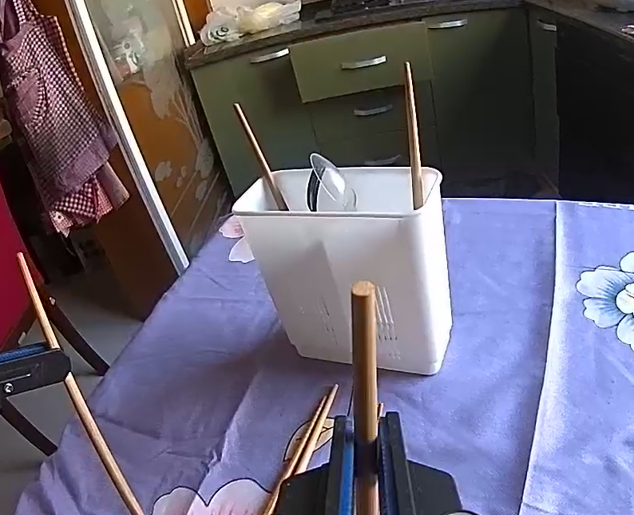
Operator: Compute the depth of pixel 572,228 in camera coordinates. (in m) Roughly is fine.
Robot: Roughly 0.49 m from the viewpoint.
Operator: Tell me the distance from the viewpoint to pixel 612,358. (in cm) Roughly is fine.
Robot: 34 cm, roughly.
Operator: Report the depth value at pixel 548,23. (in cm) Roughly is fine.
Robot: Maybe 135 cm.
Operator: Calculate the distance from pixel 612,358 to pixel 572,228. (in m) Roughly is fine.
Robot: 0.19 m or so.
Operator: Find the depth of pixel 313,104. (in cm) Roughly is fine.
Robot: 181 cm from the camera.
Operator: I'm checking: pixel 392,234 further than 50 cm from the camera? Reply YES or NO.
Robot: NO.
